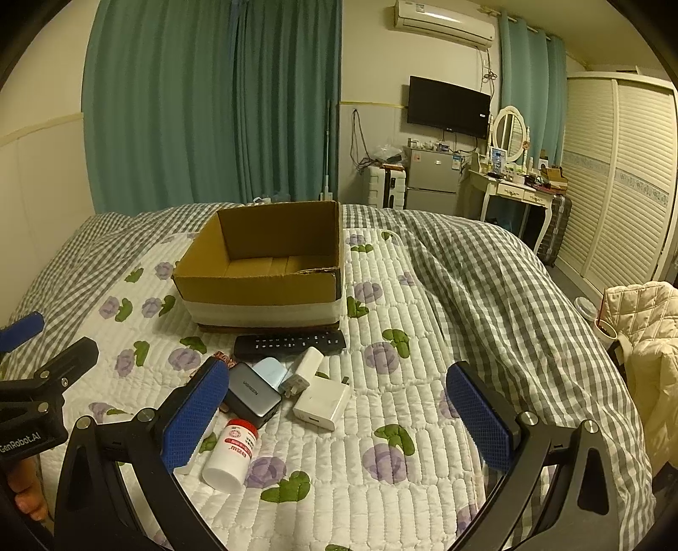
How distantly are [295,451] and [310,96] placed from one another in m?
2.32

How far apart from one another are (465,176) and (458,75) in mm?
920

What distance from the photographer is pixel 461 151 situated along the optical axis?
1.83 m

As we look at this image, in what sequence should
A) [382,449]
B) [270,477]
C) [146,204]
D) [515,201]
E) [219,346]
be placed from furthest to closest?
[515,201], [146,204], [219,346], [382,449], [270,477]

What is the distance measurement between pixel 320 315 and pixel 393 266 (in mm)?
188

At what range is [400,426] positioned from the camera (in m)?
0.24

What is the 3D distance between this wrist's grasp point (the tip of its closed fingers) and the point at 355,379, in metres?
0.18

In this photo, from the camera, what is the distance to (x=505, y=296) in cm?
30.0

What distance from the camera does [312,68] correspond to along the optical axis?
63.04 inches

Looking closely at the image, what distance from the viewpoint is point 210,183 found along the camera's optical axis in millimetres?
1617

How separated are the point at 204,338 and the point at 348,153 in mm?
2021

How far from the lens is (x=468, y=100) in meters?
1.54

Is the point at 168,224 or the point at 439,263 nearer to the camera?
the point at 439,263

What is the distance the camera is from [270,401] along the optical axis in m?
0.24

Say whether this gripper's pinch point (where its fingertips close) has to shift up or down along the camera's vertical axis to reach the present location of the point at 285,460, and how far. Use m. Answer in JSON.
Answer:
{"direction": "down", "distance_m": 0.129}

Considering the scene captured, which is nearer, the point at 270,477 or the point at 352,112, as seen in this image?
the point at 270,477

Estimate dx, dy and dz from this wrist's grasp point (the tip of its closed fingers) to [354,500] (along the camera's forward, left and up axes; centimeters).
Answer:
(3.3, -1.3, -14.2)

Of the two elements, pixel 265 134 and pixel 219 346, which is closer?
pixel 219 346

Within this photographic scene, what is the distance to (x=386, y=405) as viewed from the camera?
0.26m

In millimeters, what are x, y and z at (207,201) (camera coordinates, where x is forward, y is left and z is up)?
(1620, 921, 589)

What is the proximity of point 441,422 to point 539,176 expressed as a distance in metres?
2.33

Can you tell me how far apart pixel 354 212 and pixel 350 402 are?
480mm

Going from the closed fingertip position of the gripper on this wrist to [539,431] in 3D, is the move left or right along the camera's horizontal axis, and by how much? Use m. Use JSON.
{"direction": "right", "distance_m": 0.058}

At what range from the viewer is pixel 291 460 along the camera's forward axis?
0.20 m

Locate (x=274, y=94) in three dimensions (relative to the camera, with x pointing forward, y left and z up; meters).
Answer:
(1.737, 0.540, 1.605)

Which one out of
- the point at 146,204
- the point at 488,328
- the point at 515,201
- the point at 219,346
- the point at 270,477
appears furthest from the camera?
the point at 515,201

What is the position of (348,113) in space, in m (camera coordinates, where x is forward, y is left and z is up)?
(1.790, -0.086, 1.381)
